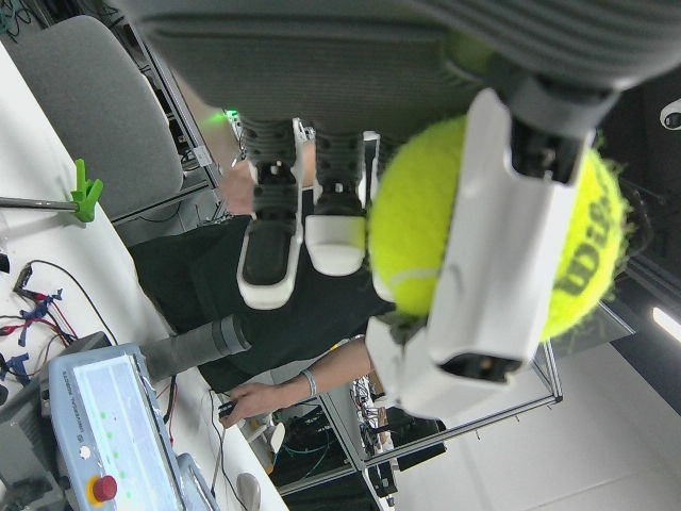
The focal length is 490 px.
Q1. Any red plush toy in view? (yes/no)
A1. no

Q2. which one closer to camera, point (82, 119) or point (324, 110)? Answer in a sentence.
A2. It's point (324, 110).

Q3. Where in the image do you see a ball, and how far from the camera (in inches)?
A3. (422, 213), 3.7 inches

